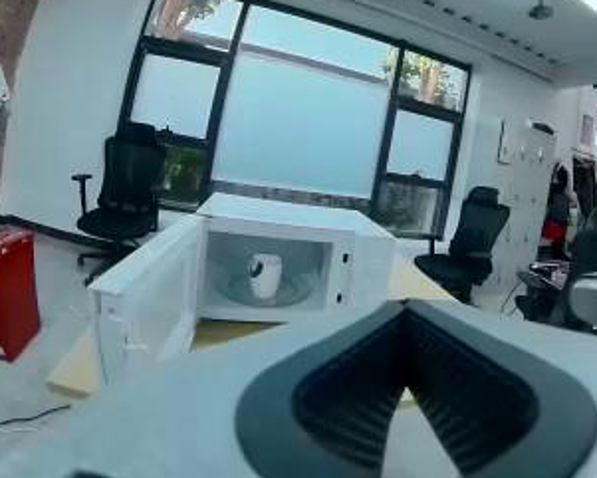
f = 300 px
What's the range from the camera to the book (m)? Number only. not in this picture
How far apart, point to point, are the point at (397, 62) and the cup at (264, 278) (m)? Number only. 2.69
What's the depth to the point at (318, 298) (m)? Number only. 0.80
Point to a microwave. (288, 231)
